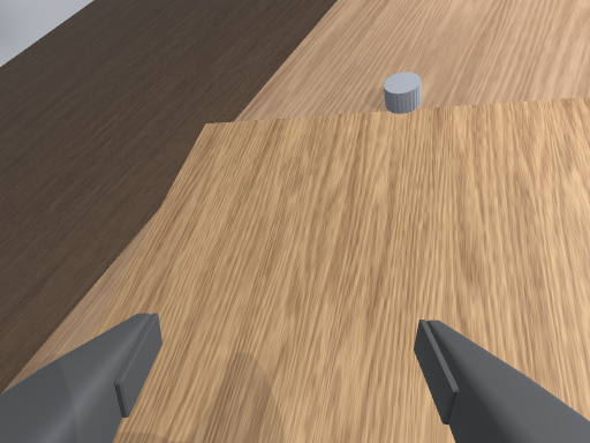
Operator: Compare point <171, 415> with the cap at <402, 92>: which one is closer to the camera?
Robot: point <171, 415>
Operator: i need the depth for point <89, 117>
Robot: 252.5 centimetres
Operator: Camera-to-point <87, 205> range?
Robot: 193.2 centimetres
